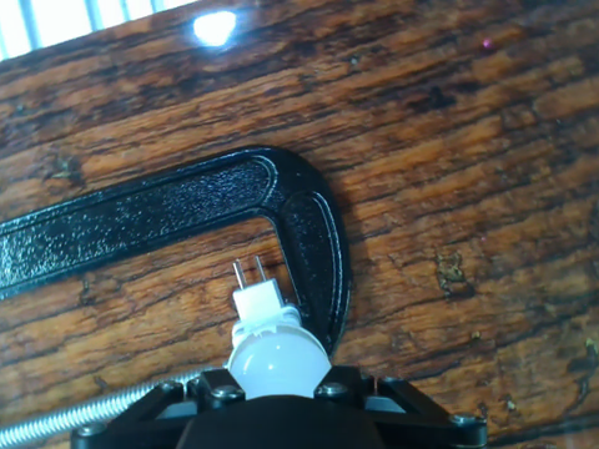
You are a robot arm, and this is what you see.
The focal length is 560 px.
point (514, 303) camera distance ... 0.36 m
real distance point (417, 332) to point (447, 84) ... 0.16 m
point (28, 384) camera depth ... 0.36 m
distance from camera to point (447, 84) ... 0.36 m
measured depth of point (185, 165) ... 0.34 m
